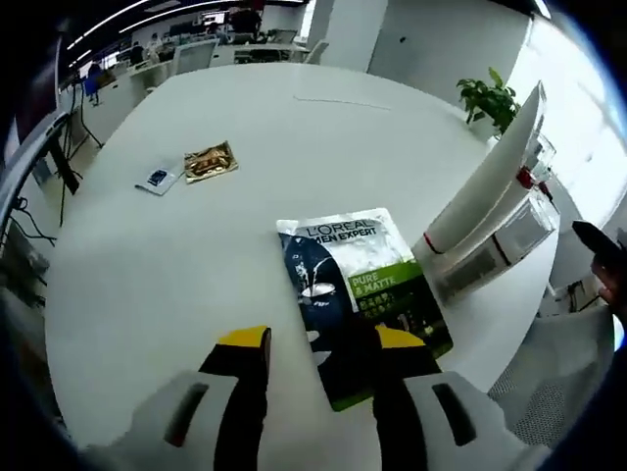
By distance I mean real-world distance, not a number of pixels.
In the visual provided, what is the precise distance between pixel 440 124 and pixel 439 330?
66.4 cm

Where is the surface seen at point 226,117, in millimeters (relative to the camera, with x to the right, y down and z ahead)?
(-158, -207, 295)

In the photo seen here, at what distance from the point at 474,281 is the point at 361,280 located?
0.097m

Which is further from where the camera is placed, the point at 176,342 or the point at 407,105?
the point at 407,105

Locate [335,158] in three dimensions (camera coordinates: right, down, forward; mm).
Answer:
(24, -101, 259)

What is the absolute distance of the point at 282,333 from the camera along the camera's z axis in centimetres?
13.3

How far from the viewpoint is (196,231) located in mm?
165

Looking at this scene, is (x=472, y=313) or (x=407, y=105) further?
(x=407, y=105)

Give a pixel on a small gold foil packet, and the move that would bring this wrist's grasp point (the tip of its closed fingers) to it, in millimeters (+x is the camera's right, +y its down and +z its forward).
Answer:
(211, 162), offset (-127, -140, 94)

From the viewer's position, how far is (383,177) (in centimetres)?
25.5

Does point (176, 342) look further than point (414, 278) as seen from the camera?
No

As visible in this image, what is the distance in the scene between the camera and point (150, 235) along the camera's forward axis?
0.153 m

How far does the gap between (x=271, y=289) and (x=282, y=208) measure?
81 mm

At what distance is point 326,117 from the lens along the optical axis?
1.116ft

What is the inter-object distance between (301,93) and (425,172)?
13.40 inches

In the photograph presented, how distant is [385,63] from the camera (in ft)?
7.758

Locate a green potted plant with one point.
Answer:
(488, 97)

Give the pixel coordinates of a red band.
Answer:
(525,178)

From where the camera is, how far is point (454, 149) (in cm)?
40.7

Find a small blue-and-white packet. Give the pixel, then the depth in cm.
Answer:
(157, 179), 19.1 cm

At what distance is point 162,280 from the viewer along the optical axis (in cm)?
13.4
